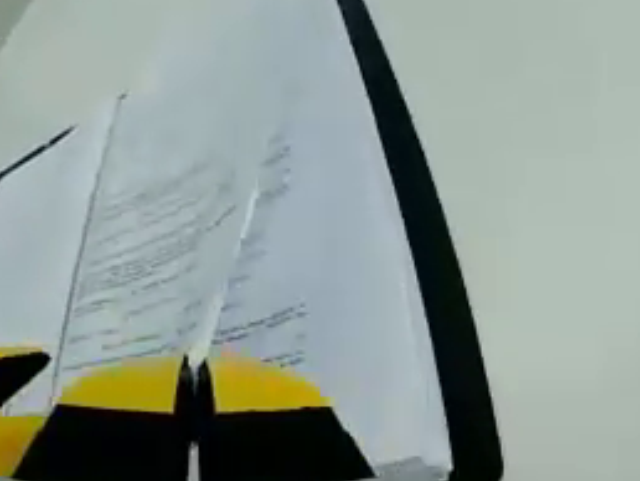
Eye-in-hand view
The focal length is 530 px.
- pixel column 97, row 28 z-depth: 53.4 centimetres
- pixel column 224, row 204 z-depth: 25.4 centimetres
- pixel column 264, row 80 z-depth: 29.4 centimetres
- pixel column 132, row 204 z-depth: 29.2 centimetres
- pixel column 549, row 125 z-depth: 19.8 centimetres
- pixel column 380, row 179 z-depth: 21.8 centimetres
